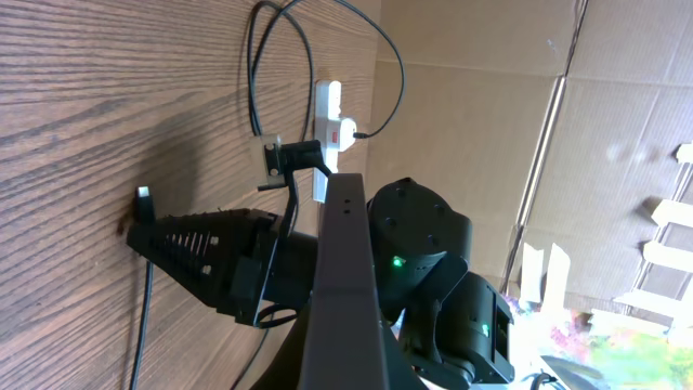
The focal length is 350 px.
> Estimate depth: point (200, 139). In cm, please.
31.8
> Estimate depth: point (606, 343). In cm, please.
98.0
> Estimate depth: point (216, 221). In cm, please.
24.4
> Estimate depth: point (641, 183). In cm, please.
83.0
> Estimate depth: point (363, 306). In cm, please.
7.5
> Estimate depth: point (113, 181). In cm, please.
24.0
